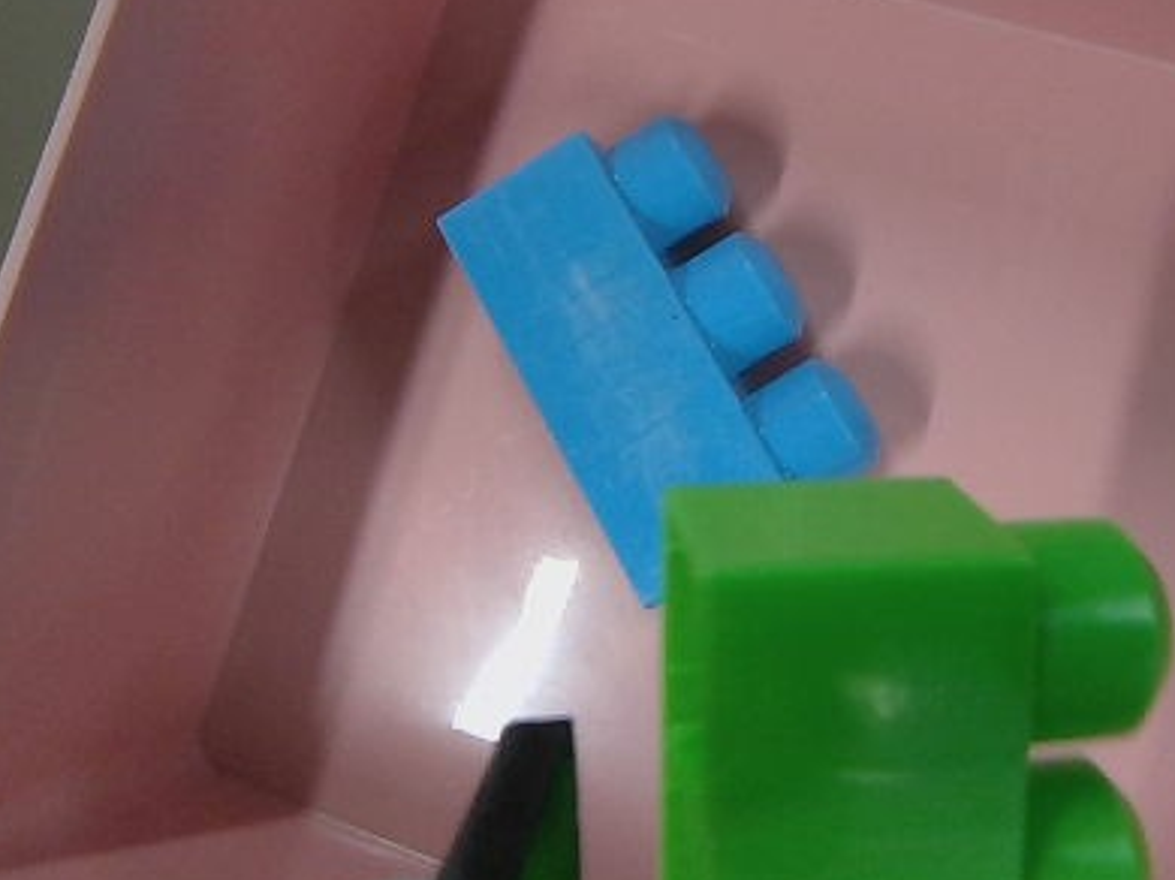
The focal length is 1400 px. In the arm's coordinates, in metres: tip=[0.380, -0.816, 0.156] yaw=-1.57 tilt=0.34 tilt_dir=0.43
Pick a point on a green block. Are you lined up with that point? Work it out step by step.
Green block: pixel (875, 646)
Where the gripper would land: (892, 775)
Gap right in the picture ≈ 0.000 m
Gap up in the picture ≈ 0.016 m
Picture right, in the arm's axes = (cos(yaw), sin(yaw)) = (cos(-1.57), sin(-1.57)) = (0.001, -1.000)
Picture up, in the arm's axes = (-sin(yaw), cos(yaw)) = (1.000, 0.001)
Move = gap right × picture right + gap up × picture up = 0.000 × (0.001, -1.000) + 0.016 × (1.000, 0.001) = (0.016, 0.000) m
Target = tip + move = (0.380, -0.816) + (0.016, 0.000) = (0.396, -0.816) m
Distance to move = √(0.016² + 0.000²) = 0.016 m
Lined up (within 0.02 m)? 0.016 < 0.02, so yes
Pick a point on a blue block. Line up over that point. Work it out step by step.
Blue block: pixel (634, 339)
Where the gripper would land: (892, 775)
Gap right in the picture ≈ -0.060 m
Gap up in the picture ≈ 0.069 m
Picture right, in the arm's axes = (cos(yaw), sin(yaw)) = (cos(-1.57), sin(-1.57)) = (0.001, -1.000)
Picture up, in the arm's axes = (-sin(yaw), cos(yaw)) = (1.000, 0.001)
Move = gap right × picture right + gap up × picture up = -0.060 × (0.001, -1.000) + 0.069 × (1.000, 0.001) = (0.069, 0.060) m
Target = tip + move = (0.380, -0.816) + (0.069, 0.060) = (0.449, -0.756) m
Distance to move = √(0.069² + 0.060²) = 0.091 m
Lined up already (within 0.02 m)? 0.091 ≥ 0.02, so no
